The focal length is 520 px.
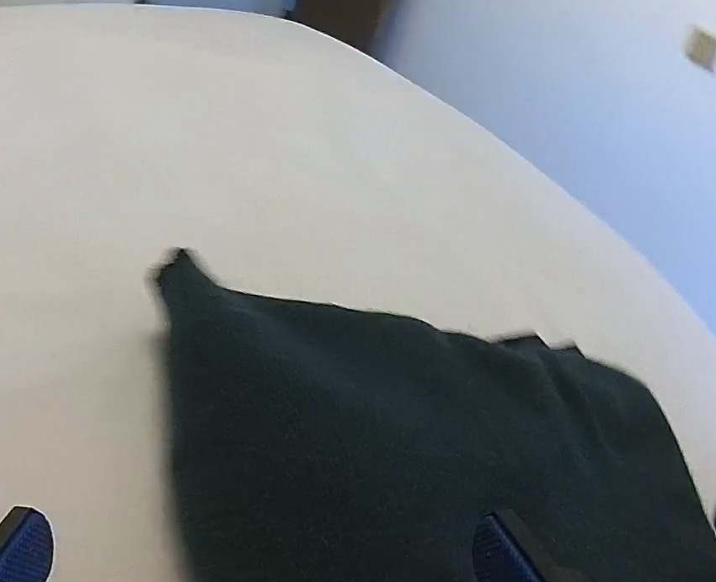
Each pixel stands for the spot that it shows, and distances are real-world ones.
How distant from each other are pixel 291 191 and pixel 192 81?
24.3 cm

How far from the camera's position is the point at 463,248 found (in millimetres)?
304

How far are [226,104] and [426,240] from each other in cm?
22.3

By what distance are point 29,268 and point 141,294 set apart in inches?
2.07

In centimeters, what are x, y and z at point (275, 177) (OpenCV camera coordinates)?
(-4.8, -7.0, 31.0)

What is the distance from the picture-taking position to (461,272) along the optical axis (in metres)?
0.279

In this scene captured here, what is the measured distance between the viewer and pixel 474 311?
0.252m

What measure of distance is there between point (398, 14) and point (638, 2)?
1.150m

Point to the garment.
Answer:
[402, 539]

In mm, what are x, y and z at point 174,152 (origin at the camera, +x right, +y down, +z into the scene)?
(-111, -91, 307)

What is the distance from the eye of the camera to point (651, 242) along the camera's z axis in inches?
48.70

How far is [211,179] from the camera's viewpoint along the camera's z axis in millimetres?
287

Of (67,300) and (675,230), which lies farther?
(675,230)

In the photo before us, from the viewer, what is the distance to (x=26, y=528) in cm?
7.7

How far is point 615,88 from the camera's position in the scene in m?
1.274

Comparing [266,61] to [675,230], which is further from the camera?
[675,230]

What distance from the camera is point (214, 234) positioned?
0.240m

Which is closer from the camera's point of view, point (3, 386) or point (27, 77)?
point (3, 386)
